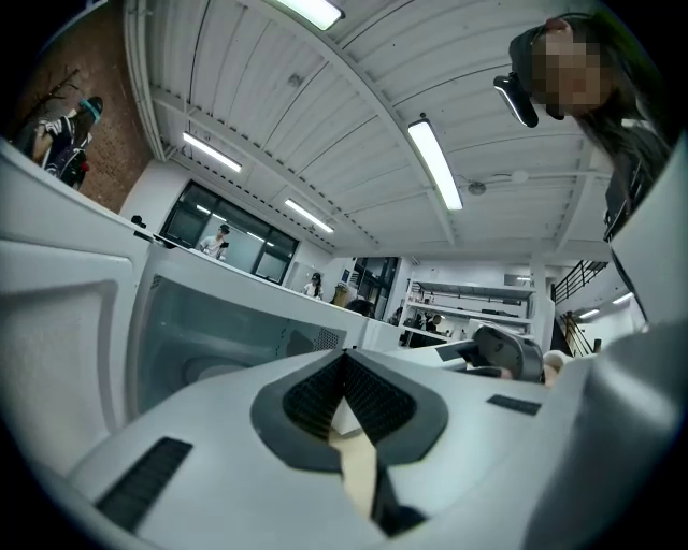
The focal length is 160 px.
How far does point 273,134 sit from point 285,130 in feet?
0.775

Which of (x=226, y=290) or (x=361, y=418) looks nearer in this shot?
(x=361, y=418)

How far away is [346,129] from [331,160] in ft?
1.848

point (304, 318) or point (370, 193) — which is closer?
point (304, 318)

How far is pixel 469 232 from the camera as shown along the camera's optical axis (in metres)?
2.445

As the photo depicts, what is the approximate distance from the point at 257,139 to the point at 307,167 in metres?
0.918

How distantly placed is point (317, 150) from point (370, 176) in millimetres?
838

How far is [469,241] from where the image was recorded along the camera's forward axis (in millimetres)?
2602

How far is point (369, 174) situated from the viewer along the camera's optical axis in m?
2.099

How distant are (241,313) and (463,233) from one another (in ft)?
11.093

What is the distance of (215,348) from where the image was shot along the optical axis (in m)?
0.300

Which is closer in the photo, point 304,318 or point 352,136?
point 304,318

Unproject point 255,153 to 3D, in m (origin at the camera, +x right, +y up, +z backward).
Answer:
(-1.405, 1.932, -2.040)

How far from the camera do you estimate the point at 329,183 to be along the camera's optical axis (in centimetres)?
252.1

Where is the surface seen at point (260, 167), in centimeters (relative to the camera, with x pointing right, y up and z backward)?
(-147.1, 190.5, -238.9)

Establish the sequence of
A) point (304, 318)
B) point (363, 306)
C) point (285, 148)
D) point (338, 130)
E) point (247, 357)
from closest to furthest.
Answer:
1. point (304, 318)
2. point (247, 357)
3. point (363, 306)
4. point (338, 130)
5. point (285, 148)

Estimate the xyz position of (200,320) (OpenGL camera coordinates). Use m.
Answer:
(-0.312, -0.102, -0.279)

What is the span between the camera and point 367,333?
11.17 inches

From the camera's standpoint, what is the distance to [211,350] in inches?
11.53

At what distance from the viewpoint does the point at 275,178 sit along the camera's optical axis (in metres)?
2.635

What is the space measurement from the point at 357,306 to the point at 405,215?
2.205 metres

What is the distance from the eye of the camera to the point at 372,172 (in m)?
2.049

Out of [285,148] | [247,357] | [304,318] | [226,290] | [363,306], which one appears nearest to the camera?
[226,290]
